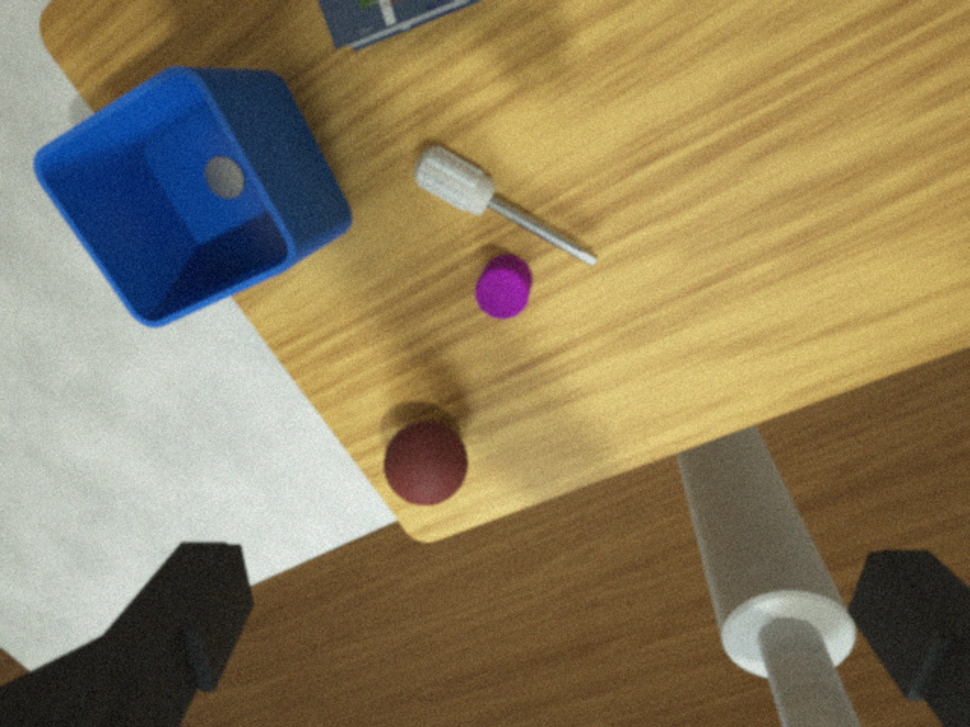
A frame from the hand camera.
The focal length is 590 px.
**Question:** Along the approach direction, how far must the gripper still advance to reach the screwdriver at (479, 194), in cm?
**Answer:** about 26.3 centimetres

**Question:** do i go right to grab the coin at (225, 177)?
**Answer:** no

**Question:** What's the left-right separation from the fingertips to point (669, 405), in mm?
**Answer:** 107 millimetres to the right

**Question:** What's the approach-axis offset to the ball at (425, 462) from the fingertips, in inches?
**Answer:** about 9.4 inches

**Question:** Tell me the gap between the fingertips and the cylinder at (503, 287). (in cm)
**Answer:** about 25.5 centimetres

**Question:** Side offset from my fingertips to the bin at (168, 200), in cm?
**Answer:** 21.1 centimetres to the left

